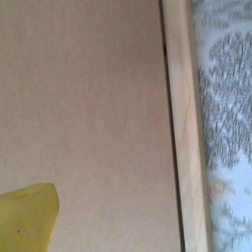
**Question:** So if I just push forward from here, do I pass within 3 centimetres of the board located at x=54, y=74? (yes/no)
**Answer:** No.

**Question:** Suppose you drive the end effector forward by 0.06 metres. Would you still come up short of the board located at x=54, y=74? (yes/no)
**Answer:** Yes.

